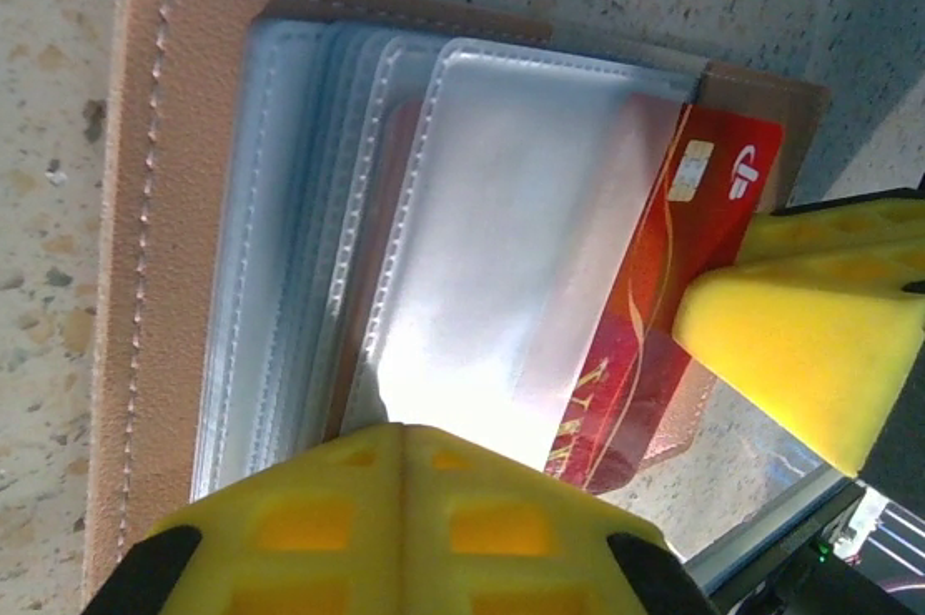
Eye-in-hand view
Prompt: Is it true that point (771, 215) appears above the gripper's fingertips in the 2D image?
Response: yes

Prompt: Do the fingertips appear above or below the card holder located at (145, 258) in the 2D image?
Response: below

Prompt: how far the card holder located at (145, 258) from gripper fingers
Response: 4.7 centimeters

